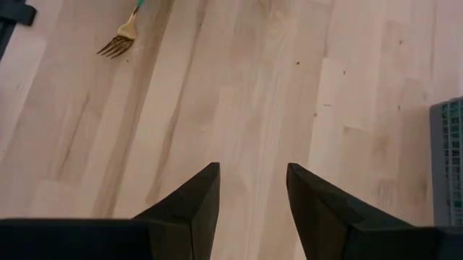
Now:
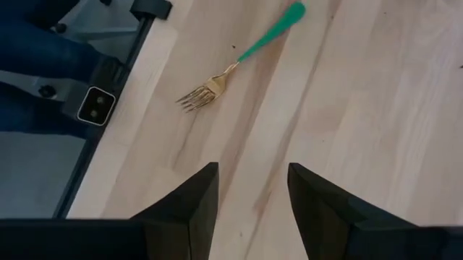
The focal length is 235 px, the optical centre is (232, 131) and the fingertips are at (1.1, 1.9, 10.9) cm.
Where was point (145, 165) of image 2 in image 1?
[23, 182]
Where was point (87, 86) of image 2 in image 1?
out of view
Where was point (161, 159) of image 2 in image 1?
[43, 171]
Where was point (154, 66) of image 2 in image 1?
[21, 78]
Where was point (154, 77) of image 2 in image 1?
[23, 88]
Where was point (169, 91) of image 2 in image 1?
[45, 100]
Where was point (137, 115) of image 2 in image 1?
[6, 129]
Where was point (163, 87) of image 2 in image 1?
[37, 97]
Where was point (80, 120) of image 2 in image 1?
out of view
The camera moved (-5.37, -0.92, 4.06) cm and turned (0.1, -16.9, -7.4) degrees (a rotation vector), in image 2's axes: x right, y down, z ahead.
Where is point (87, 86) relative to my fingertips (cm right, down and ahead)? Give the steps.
Same point in image 1: out of view, so can't triangulate
Depth ≈ 28.0 cm
Right of the camera ≈ -17.5 cm
Down from the camera ≈ -5.5 cm
From the fingertips = (right, down, depth) - fingertips = (-17.5, -5.5, 28.0) - (1.1, 1.9, 10.9) = (-18.6, -7.4, 17.1) cm
Is that point where the fingertips would close? no
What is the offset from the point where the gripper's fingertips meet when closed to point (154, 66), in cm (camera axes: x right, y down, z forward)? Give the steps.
Same point in image 1: (21, 78)
Lens distortion: small, but the shift is too small to rely on once the turn is undone
Depth ≈ 32.2 cm
Right of the camera = (x - centre x) × depth / focal length = (154 - 232) × 32.2 / 235 = -10.7 cm
Down from the camera = (y - centre y) × depth / focal length = (66 - 131) × 32.2 / 235 = -8.9 cm
From the fingertips = (right, down, depth) - fingertips = (-10.7, -8.9, 32.2) - (1.1, 1.9, 10.9) = (-11.8, -10.8, 21.3) cm
Is that point where the fingertips would close? no
